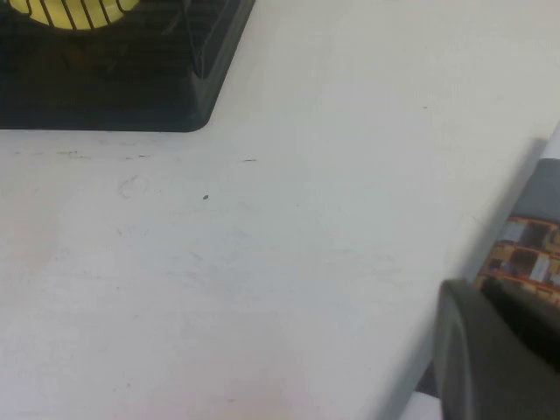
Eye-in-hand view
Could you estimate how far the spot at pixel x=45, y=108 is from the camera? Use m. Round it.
about 0.42 meters
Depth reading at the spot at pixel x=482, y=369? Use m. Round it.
about 0.08 meters
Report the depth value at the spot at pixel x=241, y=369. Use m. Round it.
about 0.26 meters
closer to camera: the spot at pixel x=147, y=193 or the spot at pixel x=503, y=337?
the spot at pixel x=503, y=337
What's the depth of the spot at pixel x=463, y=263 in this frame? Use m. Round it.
about 0.29 meters
